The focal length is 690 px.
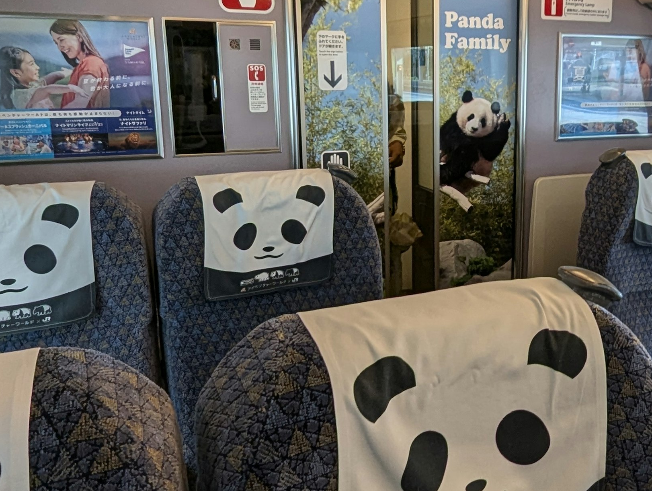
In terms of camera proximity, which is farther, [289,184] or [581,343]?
[289,184]

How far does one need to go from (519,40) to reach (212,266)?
2124 mm

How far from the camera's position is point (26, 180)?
10.3ft

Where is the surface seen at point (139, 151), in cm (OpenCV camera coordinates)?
(-78, -43, 323)

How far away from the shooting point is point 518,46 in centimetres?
350

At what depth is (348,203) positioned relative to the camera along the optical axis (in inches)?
96.9

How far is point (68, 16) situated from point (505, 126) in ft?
6.93

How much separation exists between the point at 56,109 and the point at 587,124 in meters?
2.65

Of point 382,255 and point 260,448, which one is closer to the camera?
point 260,448

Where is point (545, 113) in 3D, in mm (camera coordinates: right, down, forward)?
(1230, -742, 3619)

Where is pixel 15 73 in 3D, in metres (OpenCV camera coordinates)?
(-1.22, -0.72, 3.08)

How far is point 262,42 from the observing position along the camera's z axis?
3.21 meters

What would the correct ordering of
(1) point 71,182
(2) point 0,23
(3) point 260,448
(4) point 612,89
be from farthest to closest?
(4) point 612,89 > (2) point 0,23 > (1) point 71,182 > (3) point 260,448

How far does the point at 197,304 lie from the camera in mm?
2419

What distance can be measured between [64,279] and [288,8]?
1640 millimetres

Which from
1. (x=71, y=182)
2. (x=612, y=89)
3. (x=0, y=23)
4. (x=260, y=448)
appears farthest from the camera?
(x=612, y=89)

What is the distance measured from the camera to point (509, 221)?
374cm

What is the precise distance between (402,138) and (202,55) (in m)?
1.04

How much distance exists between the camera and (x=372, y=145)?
345 centimetres

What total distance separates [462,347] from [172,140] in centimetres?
256

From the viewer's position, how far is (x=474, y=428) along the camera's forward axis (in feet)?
2.96

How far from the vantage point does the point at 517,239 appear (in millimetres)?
3746

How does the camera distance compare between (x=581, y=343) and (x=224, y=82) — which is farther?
(x=224, y=82)
